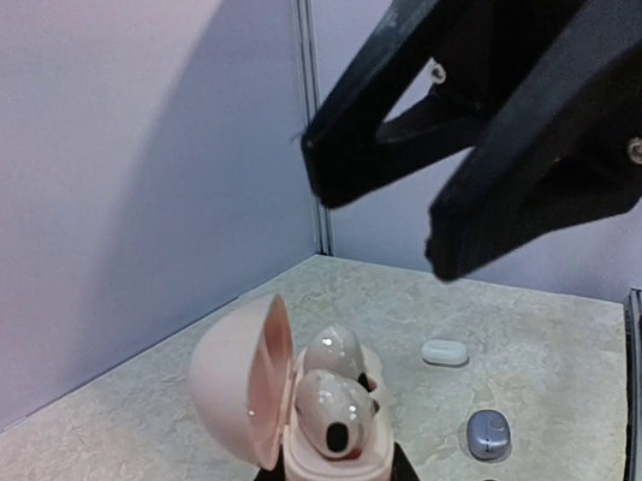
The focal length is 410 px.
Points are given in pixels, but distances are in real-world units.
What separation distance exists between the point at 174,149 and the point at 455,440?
2.035ft

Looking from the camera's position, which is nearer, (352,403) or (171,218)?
(352,403)

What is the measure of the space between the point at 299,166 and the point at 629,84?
0.923 metres

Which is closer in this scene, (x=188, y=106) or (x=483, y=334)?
(x=483, y=334)

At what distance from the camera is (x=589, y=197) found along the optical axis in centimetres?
7.7

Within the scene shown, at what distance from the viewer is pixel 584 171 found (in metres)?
0.082

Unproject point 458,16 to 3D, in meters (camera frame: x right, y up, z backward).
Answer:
(0.028, 0.046, -0.072)

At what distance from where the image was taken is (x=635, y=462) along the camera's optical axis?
0.302 metres

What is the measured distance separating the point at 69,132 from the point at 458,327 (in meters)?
0.673

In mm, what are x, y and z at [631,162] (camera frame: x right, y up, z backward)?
(72, 19, -76)

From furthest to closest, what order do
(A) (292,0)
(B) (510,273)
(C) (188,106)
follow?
(A) (292,0) → (B) (510,273) → (C) (188,106)

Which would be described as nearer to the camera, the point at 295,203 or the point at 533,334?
the point at 533,334

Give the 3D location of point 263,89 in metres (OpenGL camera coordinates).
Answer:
(-0.123, 0.322, -0.831)

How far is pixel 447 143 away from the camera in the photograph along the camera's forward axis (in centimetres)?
9.9

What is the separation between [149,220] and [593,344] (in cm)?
74.2

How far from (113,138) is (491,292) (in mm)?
710

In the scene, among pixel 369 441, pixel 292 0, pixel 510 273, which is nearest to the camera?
pixel 369 441

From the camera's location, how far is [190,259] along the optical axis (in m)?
0.730

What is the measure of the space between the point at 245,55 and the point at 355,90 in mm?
812

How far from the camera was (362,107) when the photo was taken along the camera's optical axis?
0.225 feet

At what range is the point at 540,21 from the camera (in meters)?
0.082

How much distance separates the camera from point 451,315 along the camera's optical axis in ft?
2.167

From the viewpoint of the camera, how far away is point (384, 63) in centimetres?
6.7
